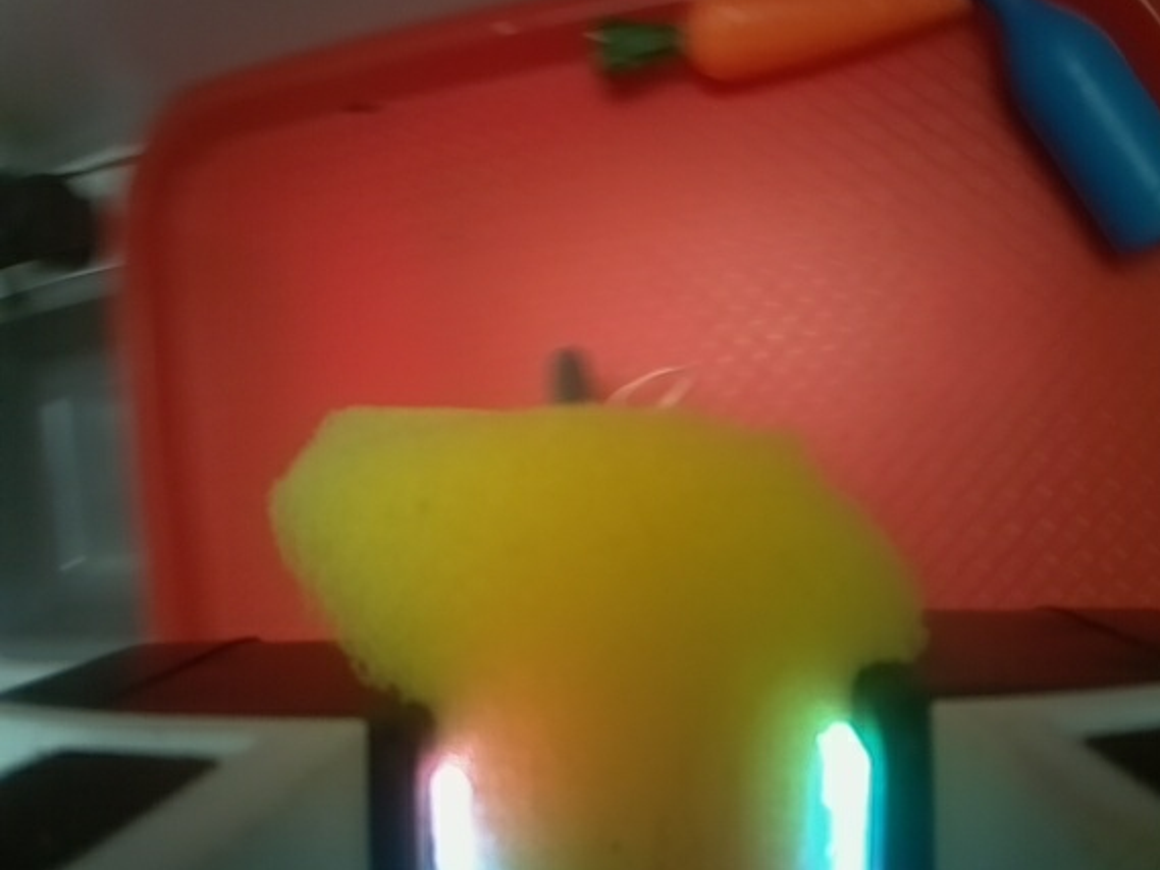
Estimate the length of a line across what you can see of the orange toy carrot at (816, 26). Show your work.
Real size: about 12.6 cm
Edges: (597, 46), (964, 13)
Size in the image = sqrt((964 - 597)^2 + (46 - 13)^2) = 368 px
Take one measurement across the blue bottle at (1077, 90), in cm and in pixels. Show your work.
Real size: about 3.3 cm
Edges: (1031, 123), (1123, 59)
Size in the image = sqrt((1123 - 1031)^2 + (123 - 59)^2) = 112 px
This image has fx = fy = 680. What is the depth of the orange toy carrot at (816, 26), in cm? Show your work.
Distance = focal length * real size / size in the image = 680 * 12.6 / 368 = 23.3 cm
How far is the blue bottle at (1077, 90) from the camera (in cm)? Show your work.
Distance = focal length * real size / size in the image = 680 * 3.3 / 112 = 20.0 cm
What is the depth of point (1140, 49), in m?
0.203
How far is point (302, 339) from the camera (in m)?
0.261
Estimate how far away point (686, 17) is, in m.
0.221
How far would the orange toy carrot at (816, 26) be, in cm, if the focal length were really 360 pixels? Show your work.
Distance = focal length * real size / size in the image = 360 * 12.6 / 368 = 12.3 cm
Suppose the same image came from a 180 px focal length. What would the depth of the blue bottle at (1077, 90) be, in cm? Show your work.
Distance = focal length * real size / size in the image = 180 * 3.3 / 112 = 5.3 cm
